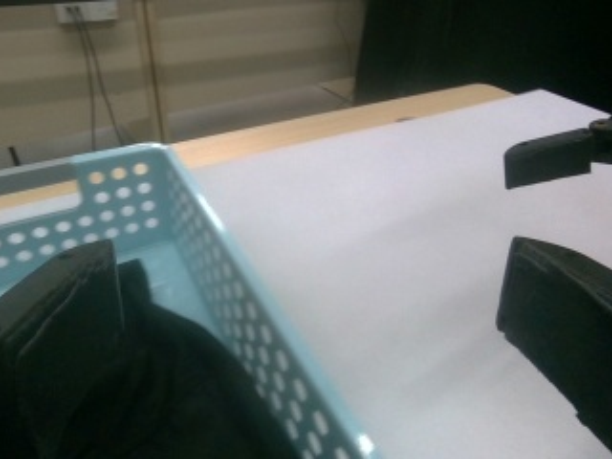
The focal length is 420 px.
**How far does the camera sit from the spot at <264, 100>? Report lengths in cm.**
220.5

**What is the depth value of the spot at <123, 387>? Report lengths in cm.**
20.4

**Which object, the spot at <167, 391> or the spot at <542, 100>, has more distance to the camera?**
spot at <542, 100>

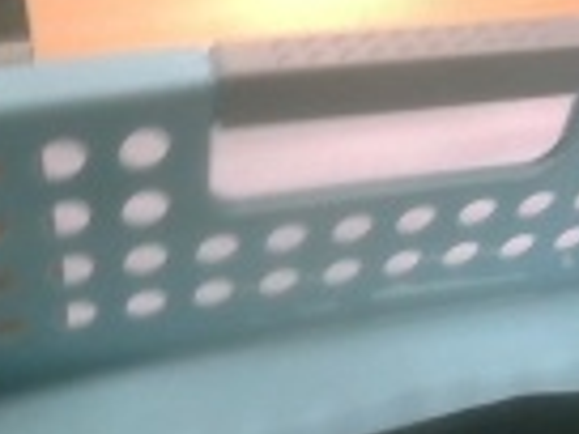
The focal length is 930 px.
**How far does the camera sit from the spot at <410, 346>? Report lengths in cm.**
22.8

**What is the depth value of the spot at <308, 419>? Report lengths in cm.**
21.3

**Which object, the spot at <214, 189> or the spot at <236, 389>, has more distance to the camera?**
spot at <236, 389>

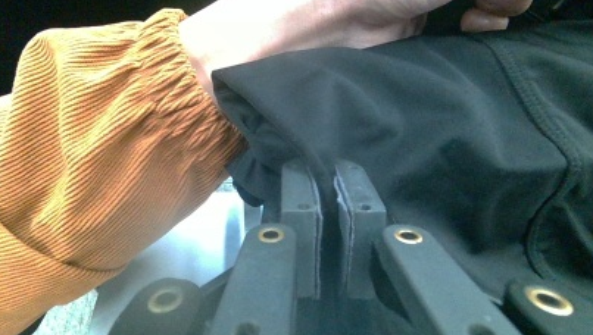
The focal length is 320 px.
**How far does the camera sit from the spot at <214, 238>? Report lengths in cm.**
27.9

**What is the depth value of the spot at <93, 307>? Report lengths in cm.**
23.3

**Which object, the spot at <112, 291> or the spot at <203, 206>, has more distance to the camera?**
spot at <203, 206>

